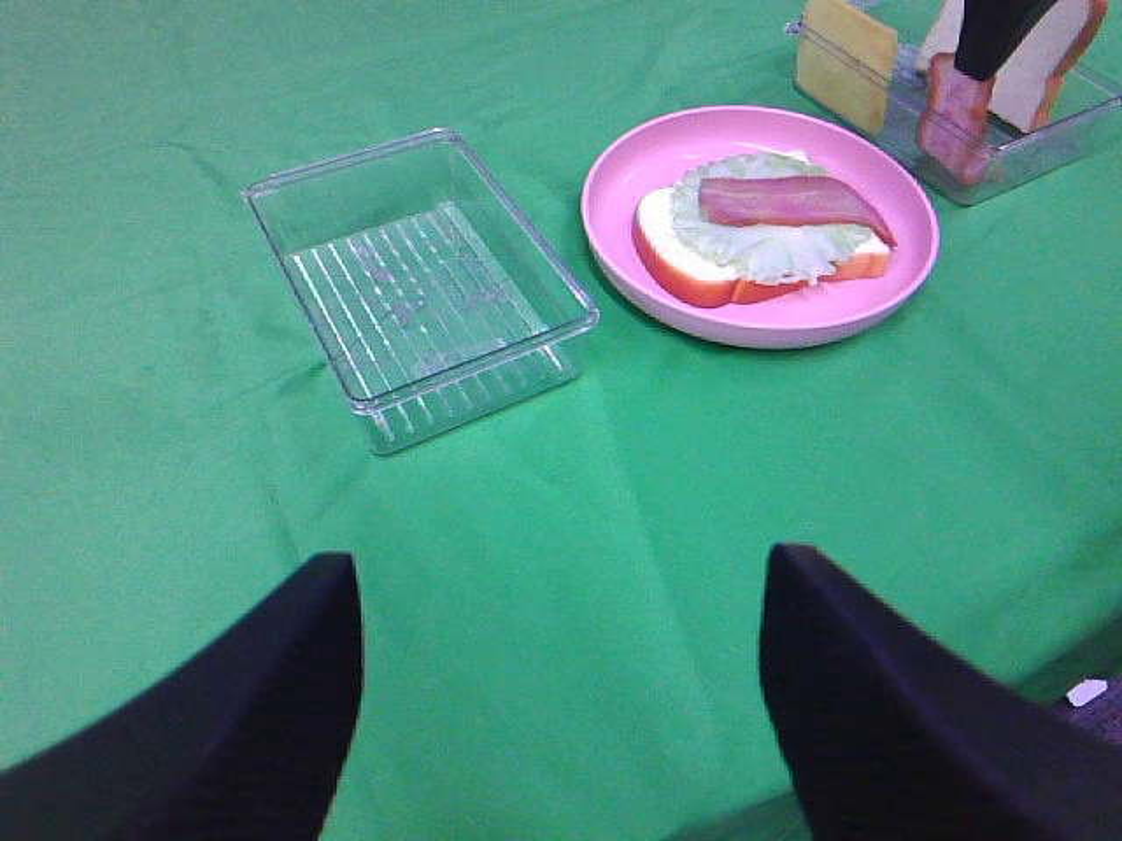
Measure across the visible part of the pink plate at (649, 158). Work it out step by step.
Real size ≈ 20.8 cm
Edge pixels: (583, 202), (937, 253)
Apparent size = √((937 − 583)² + (253 − 202)²) = 358 px
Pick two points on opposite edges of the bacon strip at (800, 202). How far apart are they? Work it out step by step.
Real size ≈ 10.9 cm
Edge pixels: (699, 191), (877, 212)
Apparent size = √((877 − 699)² + (212 − 191)²) = 179 px
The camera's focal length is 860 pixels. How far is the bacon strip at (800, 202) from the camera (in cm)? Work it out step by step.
Depth = focal length × real size ÷ apparent size = 860 × 10.9 ÷ 179 = 52.4 cm
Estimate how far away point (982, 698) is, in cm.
8.0
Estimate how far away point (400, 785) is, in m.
0.34
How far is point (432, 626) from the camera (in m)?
0.38
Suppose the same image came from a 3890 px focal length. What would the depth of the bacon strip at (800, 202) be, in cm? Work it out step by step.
Depth = focal length × real size ÷ apparent size = 3890 × 10.9 ÷ 179 = 236.9 cm
